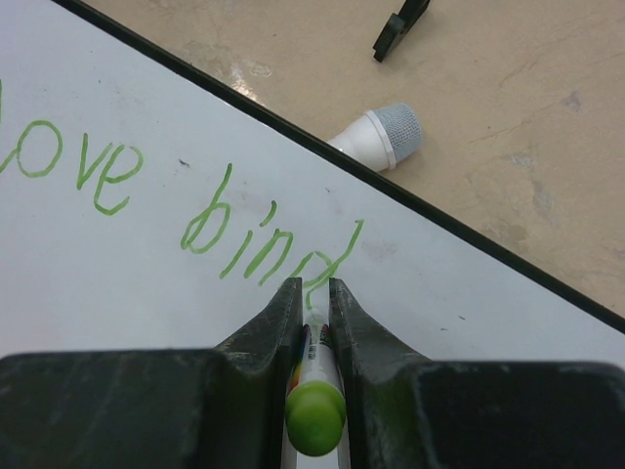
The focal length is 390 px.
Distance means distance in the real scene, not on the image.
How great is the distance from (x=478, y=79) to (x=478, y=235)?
22.9 cm

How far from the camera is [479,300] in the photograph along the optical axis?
0.561ft

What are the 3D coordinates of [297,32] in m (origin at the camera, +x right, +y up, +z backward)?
(-0.022, 0.195, -0.357)

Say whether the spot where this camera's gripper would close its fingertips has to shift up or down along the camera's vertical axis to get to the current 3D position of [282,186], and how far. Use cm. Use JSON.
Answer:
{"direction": "up", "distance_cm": 4.2}

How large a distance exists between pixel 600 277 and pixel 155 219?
326 mm

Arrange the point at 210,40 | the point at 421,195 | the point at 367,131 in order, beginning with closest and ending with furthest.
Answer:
the point at 367,131, the point at 421,195, the point at 210,40

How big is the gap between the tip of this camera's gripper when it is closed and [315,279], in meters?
0.031

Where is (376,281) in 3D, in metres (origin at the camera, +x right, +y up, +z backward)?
(0.026, -0.019, -0.177)

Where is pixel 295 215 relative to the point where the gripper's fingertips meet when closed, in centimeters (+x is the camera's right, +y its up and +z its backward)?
(-1.0, 2.9, -2.4)

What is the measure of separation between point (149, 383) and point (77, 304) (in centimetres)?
20.4

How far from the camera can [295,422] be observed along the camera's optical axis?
0.075 meters

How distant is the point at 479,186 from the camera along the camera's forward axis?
0.321 m

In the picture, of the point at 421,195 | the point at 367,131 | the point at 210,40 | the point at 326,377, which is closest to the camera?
the point at 326,377

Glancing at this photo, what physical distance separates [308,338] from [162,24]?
1.246 feet

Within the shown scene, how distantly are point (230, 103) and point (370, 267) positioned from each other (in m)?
0.094

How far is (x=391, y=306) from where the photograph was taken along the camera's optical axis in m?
0.178

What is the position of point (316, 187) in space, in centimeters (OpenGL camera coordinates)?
(-0.2, 2.3, -16.9)

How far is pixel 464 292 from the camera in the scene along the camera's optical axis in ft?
0.563

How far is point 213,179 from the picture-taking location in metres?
0.174

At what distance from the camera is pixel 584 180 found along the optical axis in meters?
0.315

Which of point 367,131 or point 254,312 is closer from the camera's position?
point 254,312

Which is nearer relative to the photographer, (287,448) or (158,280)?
(287,448)

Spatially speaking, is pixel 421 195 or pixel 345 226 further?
pixel 421 195

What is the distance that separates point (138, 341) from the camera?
0.200m

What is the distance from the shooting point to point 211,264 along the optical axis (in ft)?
0.609

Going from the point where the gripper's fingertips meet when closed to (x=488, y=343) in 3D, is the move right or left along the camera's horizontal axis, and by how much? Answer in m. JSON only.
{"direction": "right", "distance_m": 0.078}

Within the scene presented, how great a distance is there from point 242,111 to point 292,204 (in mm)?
45
